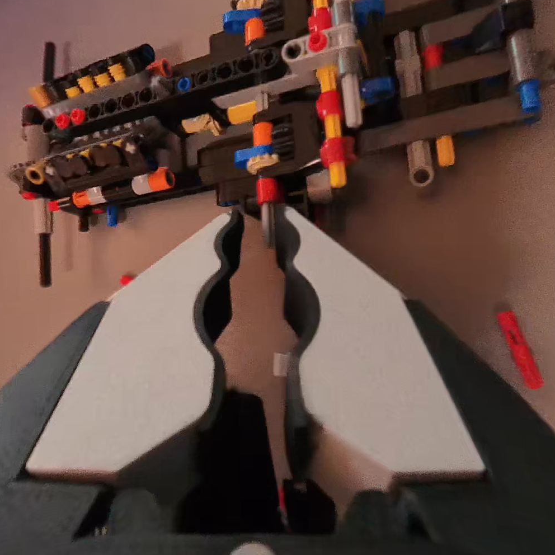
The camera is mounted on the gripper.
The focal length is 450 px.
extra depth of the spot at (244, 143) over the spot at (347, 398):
84 mm
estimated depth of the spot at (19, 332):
216 mm
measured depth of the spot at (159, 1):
203 mm
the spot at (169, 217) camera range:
192 mm
